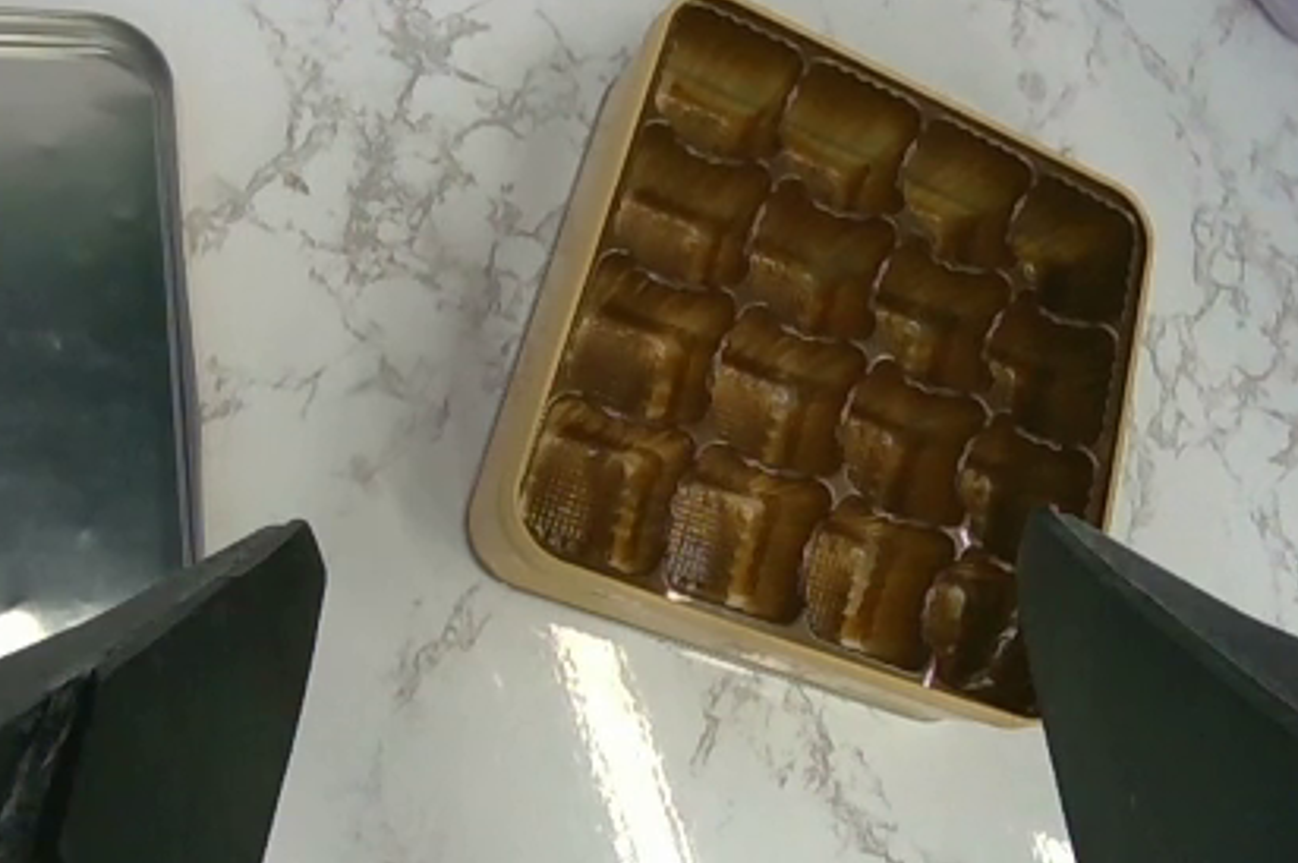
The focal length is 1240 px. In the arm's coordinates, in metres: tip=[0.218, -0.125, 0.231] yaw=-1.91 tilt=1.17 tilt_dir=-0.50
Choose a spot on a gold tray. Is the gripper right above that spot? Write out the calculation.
Gold tray: pixel (836, 316)
Where the gripper would land: (405, 650)
Error right in the picture ≈ 0.122 m
Error up in the picture ≈ 0.101 m
Picture right, in the arm's axes = (cos(yaw), sin(yaw)) = (cos(-1.91), sin(-1.91)) = (-0.333, -0.943)
Picture up, in the arm's axes = (-sin(yaw), cos(yaw)) = (0.943, -0.333)
Move = error right · picture right + error up · picture up = 0.122 · (-0.333, -0.943) + 0.101 · (0.943, -0.333) = (0.055, -0.149) m
Target = tip + move = (0.218, -0.125) + (0.055, -0.149) = (0.273, -0.274) m
Length of the move = √(0.055² + (-0.149)²) = 0.159 m
Lined up (within 0.02 m)? 0.159 ≥ 0.02, so no
